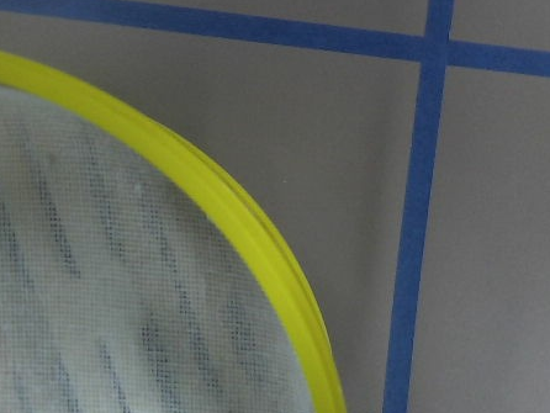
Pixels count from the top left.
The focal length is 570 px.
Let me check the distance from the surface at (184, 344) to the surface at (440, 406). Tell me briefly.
4.3 inches
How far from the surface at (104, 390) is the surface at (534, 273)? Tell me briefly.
roughly 6.5 inches
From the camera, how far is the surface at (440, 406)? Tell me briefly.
8.8 inches.
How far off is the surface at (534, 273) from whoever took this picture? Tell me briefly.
About 8.7 inches.
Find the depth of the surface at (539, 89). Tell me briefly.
Close to 8.7 inches.
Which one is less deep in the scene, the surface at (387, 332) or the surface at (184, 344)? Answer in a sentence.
The surface at (184, 344) is nearer the lens.
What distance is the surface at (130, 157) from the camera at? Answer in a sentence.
That's 6.8 inches.
